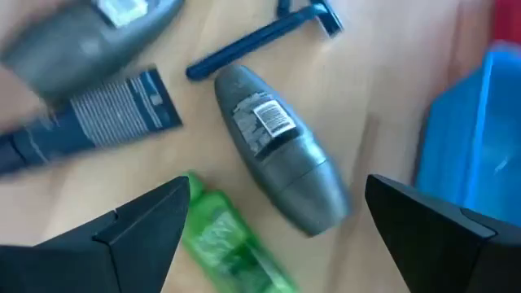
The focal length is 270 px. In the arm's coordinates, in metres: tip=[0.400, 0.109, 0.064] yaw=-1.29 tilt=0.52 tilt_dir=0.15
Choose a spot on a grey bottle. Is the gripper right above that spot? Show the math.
Grey bottle: pixel (290, 165)
Where the gripper would land: (274, 190)
Error right in the picture: about 0.008 m
Error up in the picture: about 0.013 m
Picture right, in the arm's axes = (cos(yaw), sin(yaw)) = (cos(-1.29), sin(-1.29)) = (0.277, -0.961)
Picture up, in the arm's axes = (-sin(yaw), cos(yaw)) = (0.961, 0.277)
Move = error right * picture right + error up * picture up = 0.008 * (0.277, -0.961) + 0.013 * (0.961, 0.277) = (0.015, -0.004) m
New position = tip + move = (0.400, 0.109) + (0.015, -0.004) = (0.415, 0.105) m
Distance to move = sqrt(0.015^2 + (-0.004)^2) = 0.016 m
Lined up (within 0.02 m)? 0.016 < 0.02, so yes
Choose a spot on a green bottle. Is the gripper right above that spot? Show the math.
Green bottle: pixel (221, 243)
Where the gripper would land: (274, 190)
Error right in the picture: about -0.028 m
Error up in the picture: about -0.029 m
Picture right, in the arm's axes = (cos(yaw), sin(yaw)) = (cos(-1.29), sin(-1.29)) = (0.277, -0.961)
Picture up, in the arm's axes = (-sin(yaw), cos(yaw)) = (0.961, 0.277)
Move = error right * picture right + error up * picture up = -0.028 * (0.277, -0.961) + (-0.029) * (0.961, 0.277) = (-0.036, 0.019) m
New position = tip + move = (0.400, 0.109) + (-0.036, 0.019) = (0.364, 0.128) m
Distance to move = sqrt((-0.036)^2 + 0.019^2) = 0.041 m
Lined up (within 0.02 m)? 0.041 >= 0.02, so no
